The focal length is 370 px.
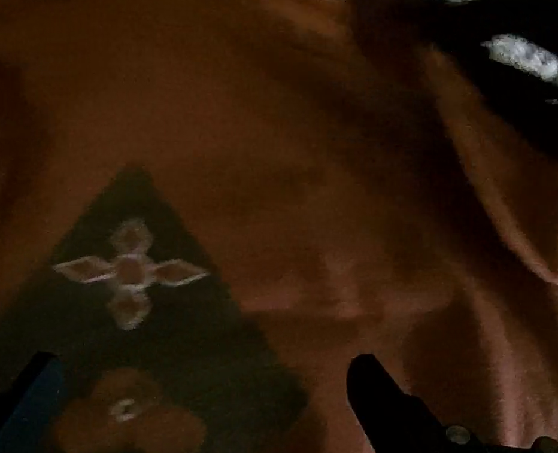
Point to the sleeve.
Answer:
[505, 185]

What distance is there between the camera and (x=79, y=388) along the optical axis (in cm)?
14.8

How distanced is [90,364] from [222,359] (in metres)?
0.067

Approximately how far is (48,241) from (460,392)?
0.273m

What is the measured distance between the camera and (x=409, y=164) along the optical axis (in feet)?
0.929

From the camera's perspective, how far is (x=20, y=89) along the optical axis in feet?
0.610

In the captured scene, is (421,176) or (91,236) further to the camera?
(421,176)

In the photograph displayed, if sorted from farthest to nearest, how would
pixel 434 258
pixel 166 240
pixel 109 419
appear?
pixel 434 258 → pixel 166 240 → pixel 109 419

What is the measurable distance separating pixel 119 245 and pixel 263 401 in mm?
113

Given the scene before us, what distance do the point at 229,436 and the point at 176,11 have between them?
0.298 m

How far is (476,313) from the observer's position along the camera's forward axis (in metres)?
0.246

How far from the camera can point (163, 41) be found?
0.775 feet

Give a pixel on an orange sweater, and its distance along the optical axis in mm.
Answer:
(242, 138), 231 mm

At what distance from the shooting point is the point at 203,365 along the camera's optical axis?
17.4 centimetres

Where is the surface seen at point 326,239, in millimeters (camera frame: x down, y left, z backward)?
(8, -30, -228)

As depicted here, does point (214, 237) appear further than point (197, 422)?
Yes

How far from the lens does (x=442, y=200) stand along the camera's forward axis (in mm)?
282

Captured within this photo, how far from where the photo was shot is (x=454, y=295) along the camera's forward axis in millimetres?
249

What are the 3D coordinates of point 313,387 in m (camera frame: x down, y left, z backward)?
(0.086, -0.021, -0.188)
